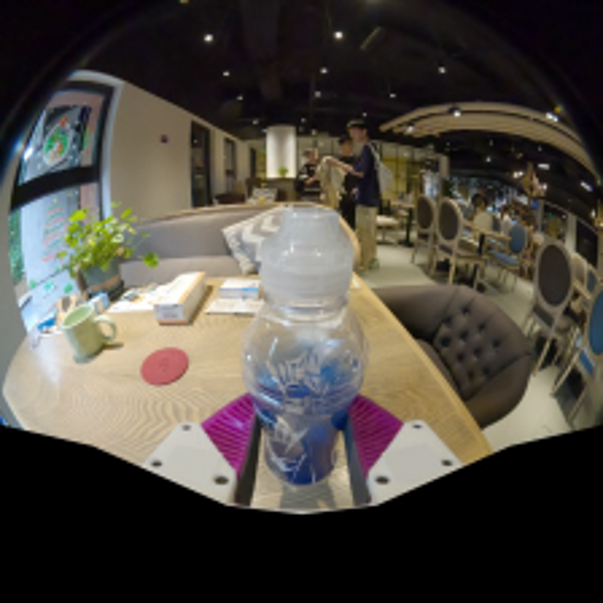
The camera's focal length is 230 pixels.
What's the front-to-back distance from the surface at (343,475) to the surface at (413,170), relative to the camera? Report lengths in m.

~5.22 meters

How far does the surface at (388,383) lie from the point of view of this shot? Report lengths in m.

~0.31 meters

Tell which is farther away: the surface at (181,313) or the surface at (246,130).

the surface at (246,130)

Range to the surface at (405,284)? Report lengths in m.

~2.40 meters

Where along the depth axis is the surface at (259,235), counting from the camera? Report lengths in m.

~1.27 meters

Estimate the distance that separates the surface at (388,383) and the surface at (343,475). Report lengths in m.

~0.16 meters

